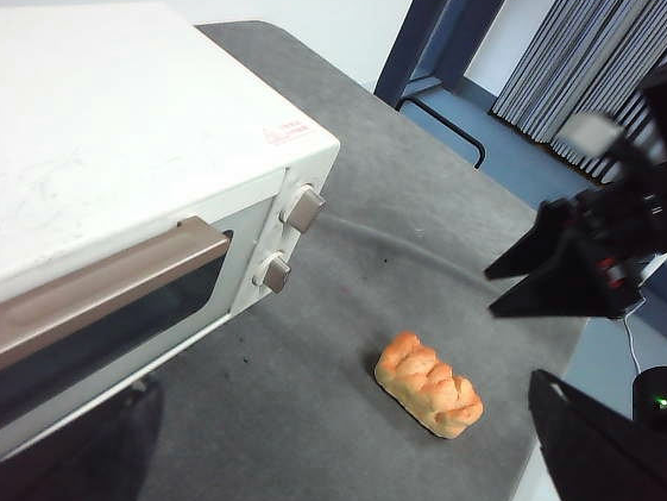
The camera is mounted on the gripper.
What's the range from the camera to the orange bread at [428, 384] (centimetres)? 48.8 centimetres
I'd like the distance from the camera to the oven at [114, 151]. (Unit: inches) 11.9 inches
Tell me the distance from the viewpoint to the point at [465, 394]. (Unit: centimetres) 49.0 centimetres
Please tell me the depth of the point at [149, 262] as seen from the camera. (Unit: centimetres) 27.1 centimetres
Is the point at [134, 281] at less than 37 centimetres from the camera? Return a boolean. true
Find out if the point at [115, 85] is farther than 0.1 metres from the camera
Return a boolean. true
